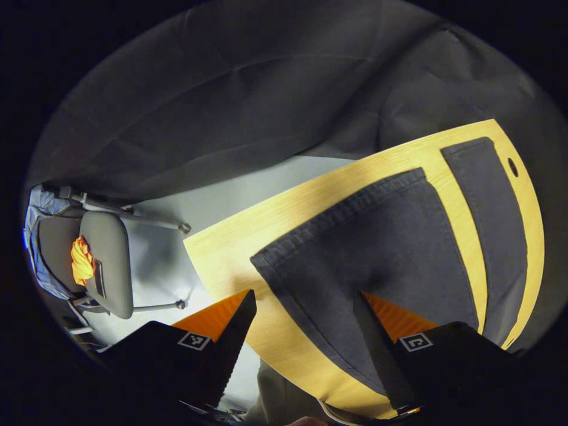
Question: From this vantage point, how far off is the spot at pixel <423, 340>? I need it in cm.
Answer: 5.2 cm, roughly.

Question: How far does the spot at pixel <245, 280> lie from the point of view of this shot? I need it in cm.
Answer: About 18.0 cm from the camera.

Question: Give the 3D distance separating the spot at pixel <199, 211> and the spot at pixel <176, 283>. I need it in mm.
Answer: Straight line: 559 mm.

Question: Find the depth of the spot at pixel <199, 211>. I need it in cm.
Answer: 106.7 cm.

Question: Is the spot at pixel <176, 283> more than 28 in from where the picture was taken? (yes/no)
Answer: yes

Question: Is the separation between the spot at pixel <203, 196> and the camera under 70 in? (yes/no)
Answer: yes

